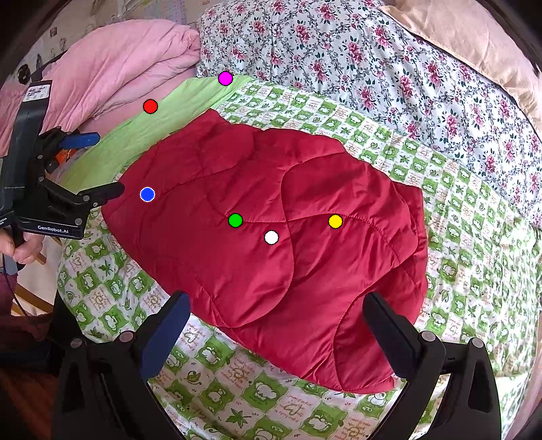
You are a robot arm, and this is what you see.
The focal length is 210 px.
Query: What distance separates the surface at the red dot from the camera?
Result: 0.577m
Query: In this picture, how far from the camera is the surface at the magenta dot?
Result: 0.557m
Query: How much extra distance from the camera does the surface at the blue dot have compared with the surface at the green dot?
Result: 0.038m
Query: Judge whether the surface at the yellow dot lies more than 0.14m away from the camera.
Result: Yep
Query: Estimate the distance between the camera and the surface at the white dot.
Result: 0.210m
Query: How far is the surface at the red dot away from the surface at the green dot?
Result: 0.719m
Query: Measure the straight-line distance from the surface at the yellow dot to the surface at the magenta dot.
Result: 0.652m
